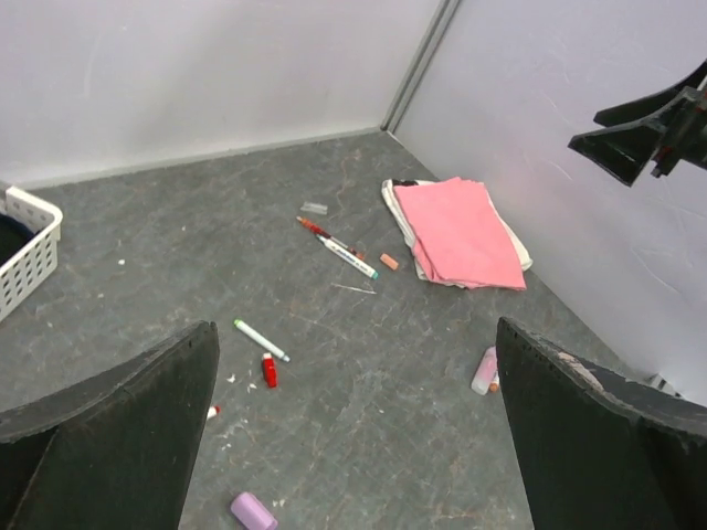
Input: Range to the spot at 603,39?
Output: about 73.9 cm
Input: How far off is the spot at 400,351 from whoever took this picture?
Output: about 65.5 cm
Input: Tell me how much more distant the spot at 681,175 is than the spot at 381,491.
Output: about 19.6 cm
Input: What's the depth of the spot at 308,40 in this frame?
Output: about 75.9 cm
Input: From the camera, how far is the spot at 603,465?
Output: about 8.0 cm
